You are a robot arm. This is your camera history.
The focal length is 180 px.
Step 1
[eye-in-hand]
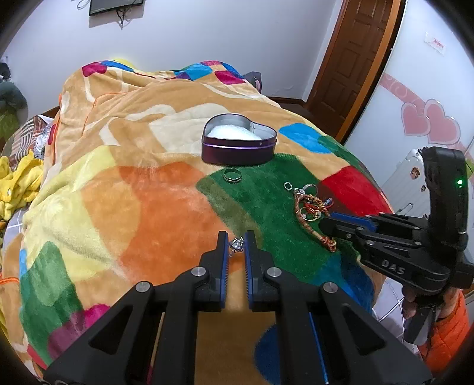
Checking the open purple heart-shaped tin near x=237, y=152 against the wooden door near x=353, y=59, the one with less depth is the open purple heart-shaped tin.
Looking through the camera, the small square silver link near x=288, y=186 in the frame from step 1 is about 21.5 cm away.
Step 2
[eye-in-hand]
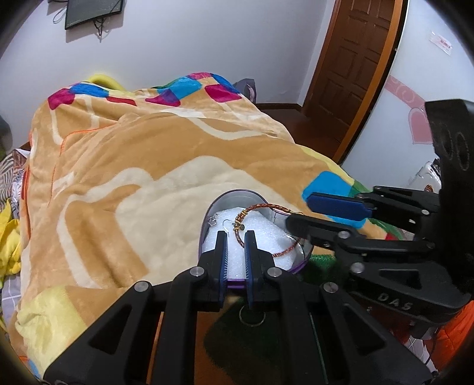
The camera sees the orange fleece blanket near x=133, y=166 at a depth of 20.2 cm.
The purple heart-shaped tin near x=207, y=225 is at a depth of 15.8 cm.
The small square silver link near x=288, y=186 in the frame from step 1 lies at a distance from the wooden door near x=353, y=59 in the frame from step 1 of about 199.7 cm.
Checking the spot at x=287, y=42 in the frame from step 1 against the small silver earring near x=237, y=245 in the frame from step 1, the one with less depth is the small silver earring near x=237, y=245 in the frame from step 1.
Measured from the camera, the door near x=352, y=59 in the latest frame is 113.5 cm away.
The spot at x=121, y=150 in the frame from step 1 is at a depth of 17.0 cm.
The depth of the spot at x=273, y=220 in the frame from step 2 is 17.4 cm.
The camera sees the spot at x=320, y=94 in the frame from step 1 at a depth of 175.3 cm.
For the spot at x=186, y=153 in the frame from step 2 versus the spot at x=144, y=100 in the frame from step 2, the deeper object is the spot at x=144, y=100 in the frame from step 2.
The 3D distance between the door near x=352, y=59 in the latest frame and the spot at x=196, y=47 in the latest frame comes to 142.7 cm.
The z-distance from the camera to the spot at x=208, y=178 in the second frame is 22.7 cm.
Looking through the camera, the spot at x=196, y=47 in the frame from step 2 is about 100.2 cm away.
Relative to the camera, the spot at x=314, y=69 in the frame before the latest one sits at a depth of 168.5 cm.
